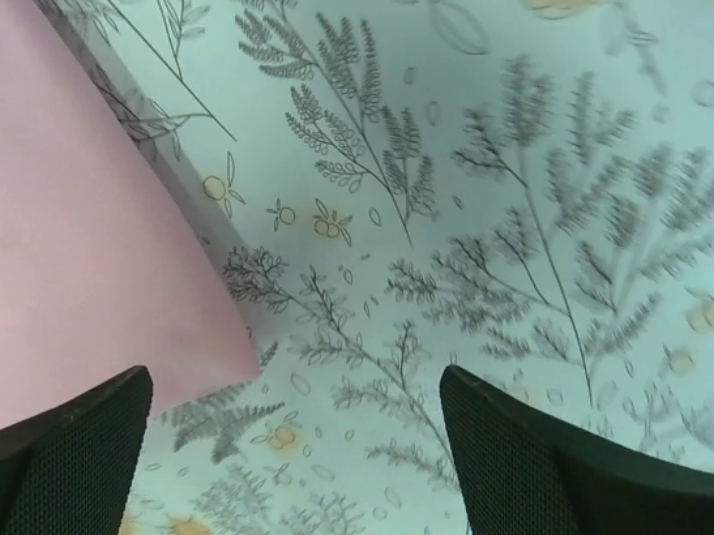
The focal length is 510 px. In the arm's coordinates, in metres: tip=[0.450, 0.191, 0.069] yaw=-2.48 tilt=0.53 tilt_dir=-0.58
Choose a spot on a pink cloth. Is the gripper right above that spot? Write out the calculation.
Pink cloth: at (45, 269)
Where the gripper would land: (319, 316)
Gap right in the image ≈ -0.106 m
Gap up in the image ≈ 0.015 m
Image right, in the arm's axes = (cos(yaw), sin(yaw)) = (cos(-2.48), sin(-2.48)) = (-0.789, -0.614)
Image up, in the arm's axes = (-sin(yaw), cos(yaw)) = (0.614, -0.789)
Move = gap right × image right + gap up × image up = -0.106 × (-0.789, -0.614) + 0.015 × (0.614, -0.789) = (0.093, 0.053) m
Target = tip + move = (0.450, 0.191) + (0.093, 0.053) = (0.543, 0.244) m
Distance to move = √(0.093² + 0.053²) = 0.107 m
Lined up (within 0.02 m)? 0.107 ≥ 0.02, so no
